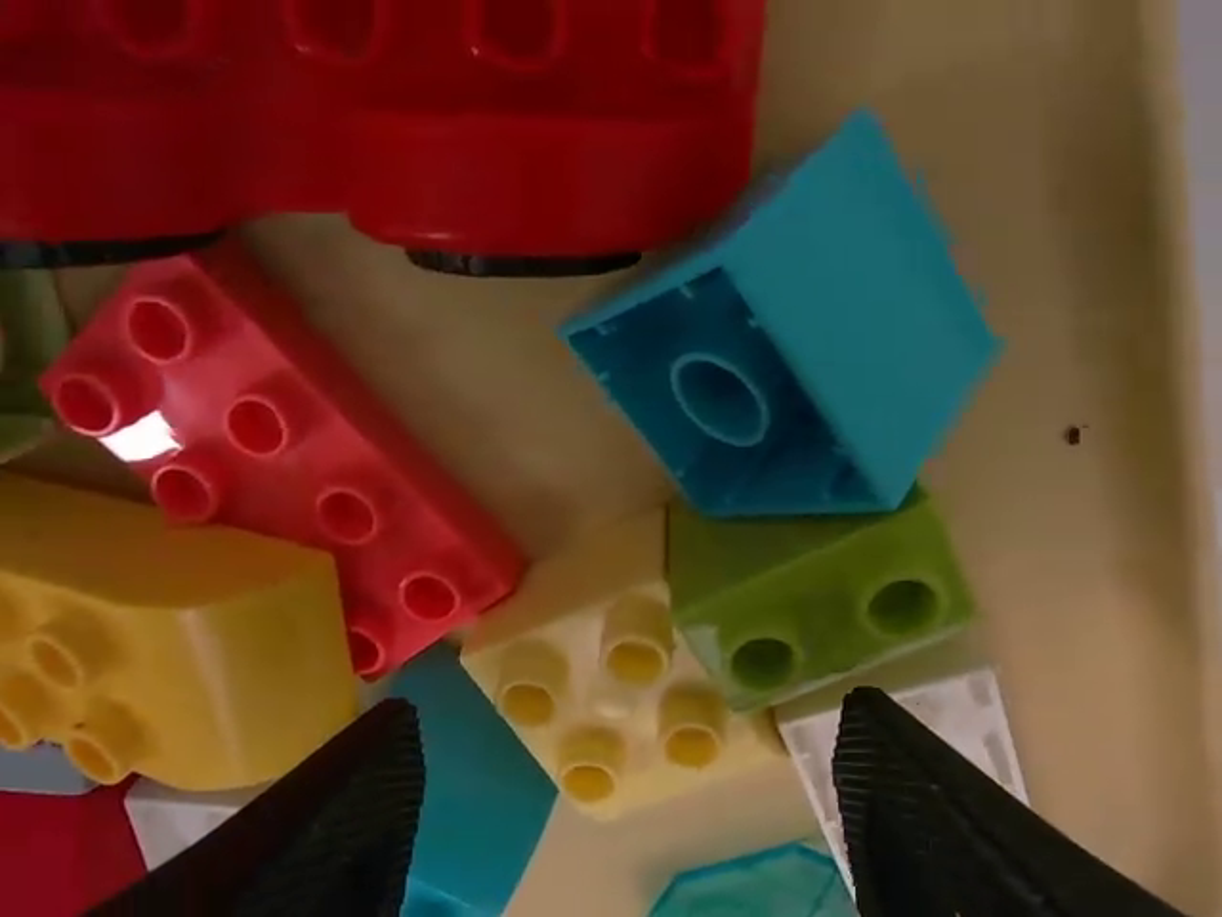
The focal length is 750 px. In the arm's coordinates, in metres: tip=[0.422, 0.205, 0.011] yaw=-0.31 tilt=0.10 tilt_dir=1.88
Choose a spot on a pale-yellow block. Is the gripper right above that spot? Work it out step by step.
Pale-yellow block: pixel (550, 702)
Where the gripper would land: (634, 698)
Offset right in the picture ≈ -0.011 m
Offset up in the picture ≈ 0.000 m
Picture right, in the arm's axes = (cos(yaw), sin(yaw)) = (cos(-0.31), sin(-0.31)) = (0.952, -0.305)
Picture up, in the arm's axes = (-sin(yaw), cos(yaw)) = (0.305, 0.952)
Move = offset right · picture right + offset up · picture up = -0.011 · (0.952, -0.305) + 0.000 · (0.305, 0.952) = (-0.010, 0.003) m
Target = tip + move = (0.422, 0.205) + (-0.010, 0.003) = (0.412, 0.208) m
Distance to move = √((-0.010)² + 0.003²) = 0.010 m
Lined up (within 0.02 m)? 0.010 < 0.02, so yes
